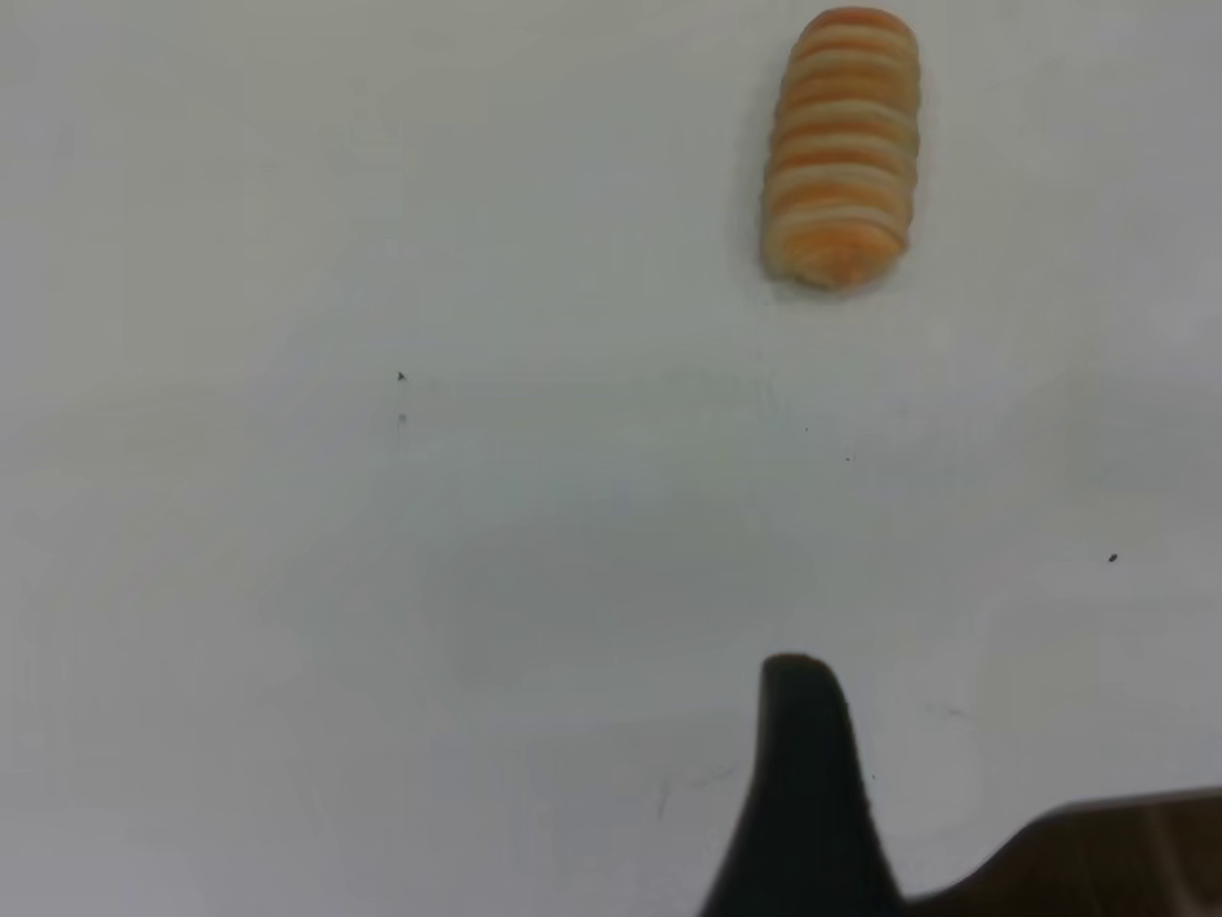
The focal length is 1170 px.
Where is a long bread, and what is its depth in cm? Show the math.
Position in the image: (842, 148)
Opposite edges: (771, 138), (916, 159)
Span in the image = sqrt((916 - 771)^2 + (159 - 138)^2) = 147 px
True span: about 6.4 cm
Depth = focal length * true span / span in the image = 1170 * 6.4 / 147 = 50.9 cm
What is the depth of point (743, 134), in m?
0.56
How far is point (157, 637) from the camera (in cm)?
45.6
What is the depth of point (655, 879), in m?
0.09
